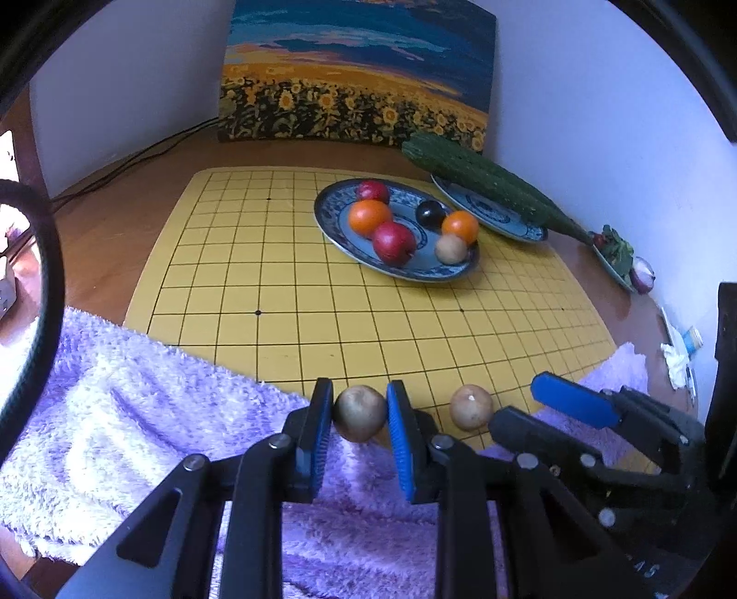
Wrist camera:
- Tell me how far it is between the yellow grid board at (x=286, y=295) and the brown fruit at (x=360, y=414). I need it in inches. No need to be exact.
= 4
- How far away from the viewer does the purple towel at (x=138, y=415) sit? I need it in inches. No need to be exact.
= 4
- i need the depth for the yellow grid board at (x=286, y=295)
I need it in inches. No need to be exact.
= 7
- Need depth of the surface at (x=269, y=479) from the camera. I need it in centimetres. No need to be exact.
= 6
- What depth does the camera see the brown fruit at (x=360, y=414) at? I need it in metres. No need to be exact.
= 0.11
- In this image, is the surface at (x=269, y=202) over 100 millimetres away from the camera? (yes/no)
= Yes.
